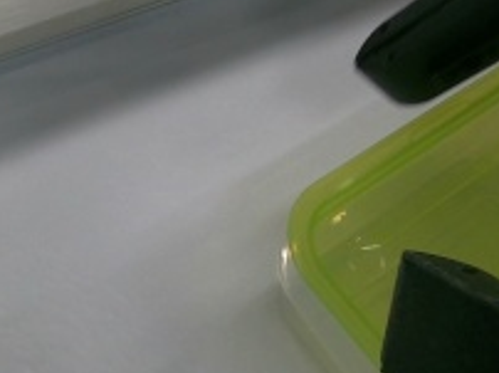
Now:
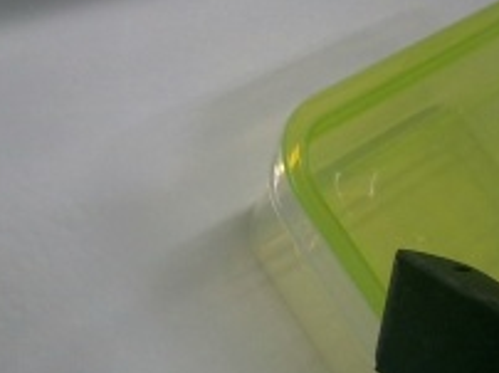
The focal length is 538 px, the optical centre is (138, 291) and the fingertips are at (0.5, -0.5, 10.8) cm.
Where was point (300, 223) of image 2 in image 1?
[311, 303]
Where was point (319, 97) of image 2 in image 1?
[324, 181]
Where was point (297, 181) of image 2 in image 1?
[304, 264]
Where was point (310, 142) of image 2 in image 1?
[314, 225]
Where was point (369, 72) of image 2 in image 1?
[371, 152]
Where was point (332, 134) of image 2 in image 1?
[339, 214]
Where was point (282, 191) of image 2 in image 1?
[290, 273]
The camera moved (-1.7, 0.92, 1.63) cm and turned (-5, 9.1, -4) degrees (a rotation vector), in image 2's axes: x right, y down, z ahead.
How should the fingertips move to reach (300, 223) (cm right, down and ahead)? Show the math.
Match in image 1: (311, 303)
Lens distortion: small
Corrected for the turn = (311, 303) rotated by (5, -9.1, 4) degrees = (221, 265)
Disparity in x = 221 - 300 = -79 px
Pixels from centre = 221 - 138 = 83 px
Depth = (focal length × move right - pixels from centre × move ahead) / disparity = (538 × (-1.7) - 83 × 1.63) / (-79) = (-914.6 - 135.29) / (-79) = -1049.89 / (-79) = 13.3 cm
Right of the camera = (x - centre x) × depth / focal length = (300 - 138) × 13.3 / 538 = 4.0 cm
Down from the camera = (y - centre y) × depth / focal length = (223 - 291) × 13.3 / 538 = -1.7 cm
From the fingertips = (right, down, depth) - fingertips = (4.0, -1.7, 13.3) - (0.5, -0.5, 10.8) = (3.5, -1.2, 2.5) cm
Between the fingers? no
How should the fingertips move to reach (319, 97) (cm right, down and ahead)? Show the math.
Match in image 1: (324, 181)
Lens distortion: small
Corrected for the turn = (324, 181) rotated by (5, -9.1, 4) degrees = (244, 147)
Disparity in x = 244 - 319 = -75 px
Pixels from centre = 244 - 138 = 106 px
Depth = (focal length × move right - pixels from centre × move ahead) / disparity = (538 × (-1.7) - 106 × 1.63) / (-75) = (-914.6 - 172.78) / (-75) = -1087.38 / (-75) = 14.5 cm
Right of the camera = (x - centre x) × depth / focal length = (319 - 138) × 14.5 / 538 = 4.9 cm
Down from the camera = (y - centre y) × depth / focal length = (97 - 291) × 14.5 / 538 = -5.2 cm
From the fingertips = (right, down, depth) - fingertips = (4.9, -5.2, 14.5) - (0.5, -0.5, 10.8) = (4.4, -4.7, 3.7) cm
Between the fingers? no
